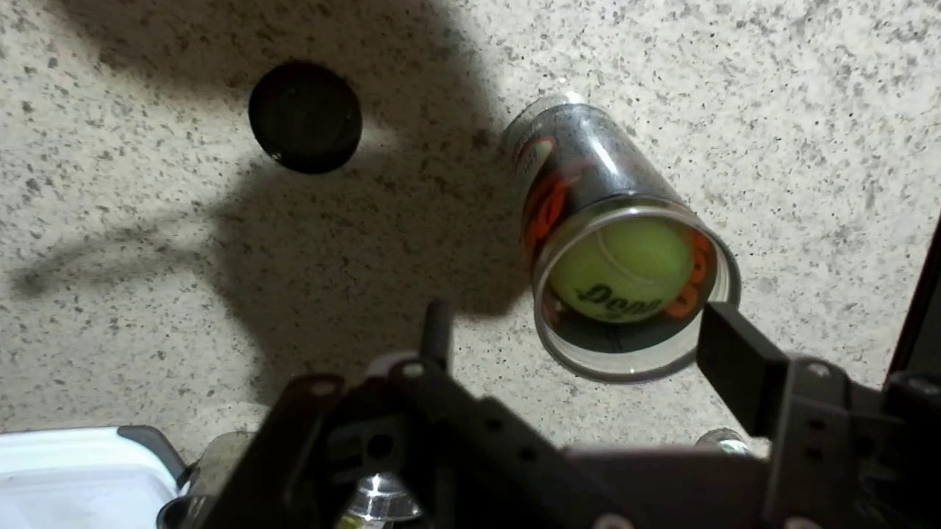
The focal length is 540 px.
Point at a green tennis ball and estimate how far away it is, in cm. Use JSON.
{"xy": [619, 276], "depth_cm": 21.9}
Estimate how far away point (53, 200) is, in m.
0.392
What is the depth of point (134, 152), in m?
0.377
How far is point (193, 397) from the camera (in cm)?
47.7
